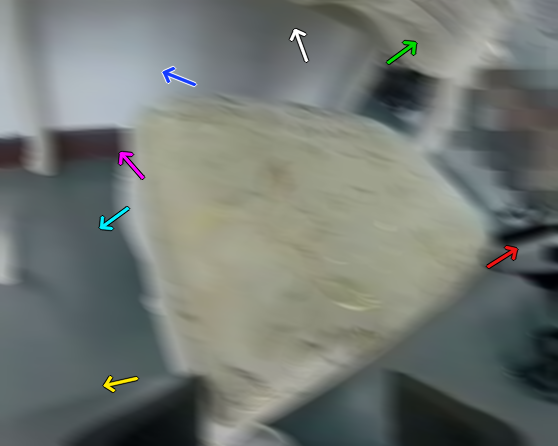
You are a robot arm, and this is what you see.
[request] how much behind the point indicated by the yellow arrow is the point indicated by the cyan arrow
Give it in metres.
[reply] 0.229
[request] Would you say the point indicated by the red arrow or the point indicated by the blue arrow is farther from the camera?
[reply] point indicated by the blue arrow
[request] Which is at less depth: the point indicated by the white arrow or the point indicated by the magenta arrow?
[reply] point indicated by the white arrow
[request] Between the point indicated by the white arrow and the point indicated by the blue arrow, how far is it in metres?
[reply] 0.390
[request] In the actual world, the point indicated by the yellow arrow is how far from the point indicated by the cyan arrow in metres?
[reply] 0.385
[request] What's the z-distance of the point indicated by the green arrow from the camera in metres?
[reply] 0.344
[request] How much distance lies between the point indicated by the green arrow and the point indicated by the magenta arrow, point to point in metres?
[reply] 0.858
